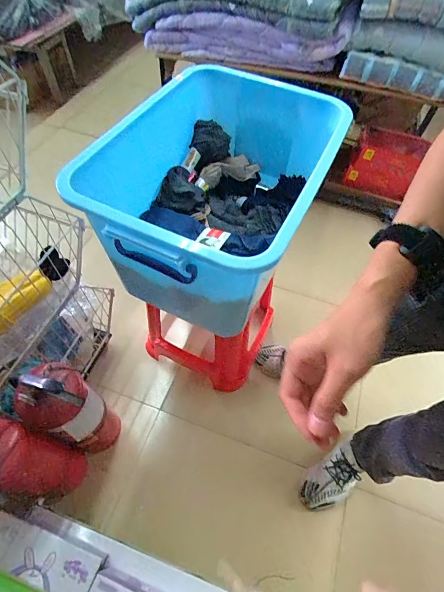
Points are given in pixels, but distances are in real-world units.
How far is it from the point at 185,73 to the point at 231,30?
0.539 m

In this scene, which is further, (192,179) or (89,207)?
(192,179)

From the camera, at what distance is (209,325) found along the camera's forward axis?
67.7cm

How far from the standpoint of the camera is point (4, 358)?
26.95 inches

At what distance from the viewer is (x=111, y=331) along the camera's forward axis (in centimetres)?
108.9

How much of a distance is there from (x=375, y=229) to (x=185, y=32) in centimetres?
103.2

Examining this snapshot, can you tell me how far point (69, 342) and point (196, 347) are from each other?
15.50 inches

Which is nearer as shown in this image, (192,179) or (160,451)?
(192,179)

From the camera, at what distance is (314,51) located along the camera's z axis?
100.2 cm

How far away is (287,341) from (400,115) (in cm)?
126.3

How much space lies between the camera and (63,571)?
635 mm

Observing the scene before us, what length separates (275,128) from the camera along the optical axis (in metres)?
0.773

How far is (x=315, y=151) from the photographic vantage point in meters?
0.782

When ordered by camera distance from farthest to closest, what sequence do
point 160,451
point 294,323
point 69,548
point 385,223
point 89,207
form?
1. point 385,223
2. point 294,323
3. point 160,451
4. point 69,548
5. point 89,207

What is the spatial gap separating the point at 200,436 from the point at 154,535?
0.268 metres

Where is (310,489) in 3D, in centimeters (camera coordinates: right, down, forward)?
(23.7, 51.7, 88.1)

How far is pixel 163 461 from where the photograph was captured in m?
0.971

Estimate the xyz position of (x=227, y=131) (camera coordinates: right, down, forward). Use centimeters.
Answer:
(1.3, -38.0, 76.1)

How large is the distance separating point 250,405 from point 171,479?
31.3 cm

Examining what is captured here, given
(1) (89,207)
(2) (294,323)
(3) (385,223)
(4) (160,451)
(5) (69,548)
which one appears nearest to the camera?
(1) (89,207)

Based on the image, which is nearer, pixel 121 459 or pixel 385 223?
pixel 121 459

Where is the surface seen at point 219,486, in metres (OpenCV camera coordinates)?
(-0.006, 0.551, 0.950)

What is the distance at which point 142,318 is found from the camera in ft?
3.778
